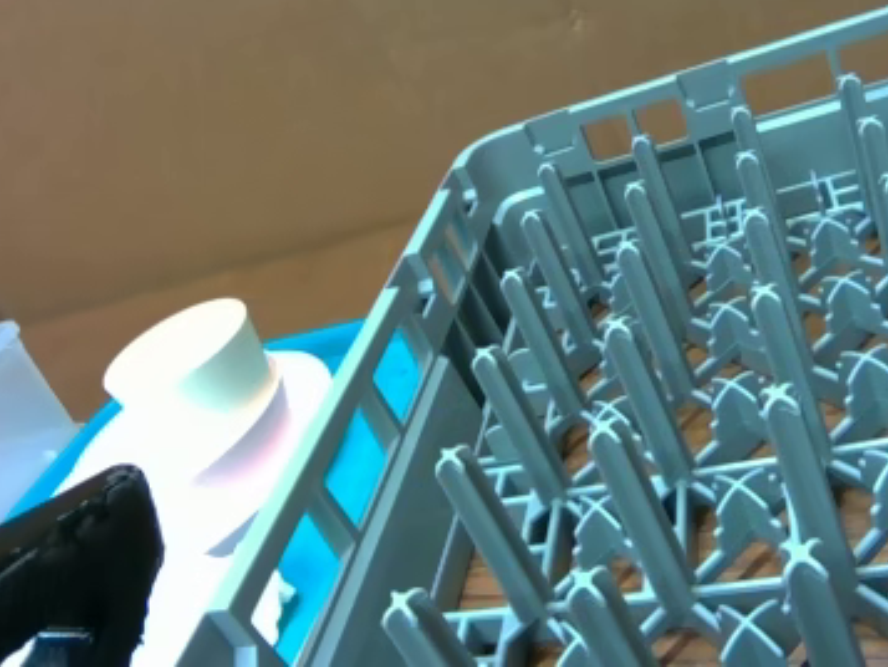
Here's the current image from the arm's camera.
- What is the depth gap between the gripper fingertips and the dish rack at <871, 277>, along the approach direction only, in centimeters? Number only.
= 25.9
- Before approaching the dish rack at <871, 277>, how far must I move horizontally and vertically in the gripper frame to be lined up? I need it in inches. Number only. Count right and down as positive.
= (6.0, 4.4)
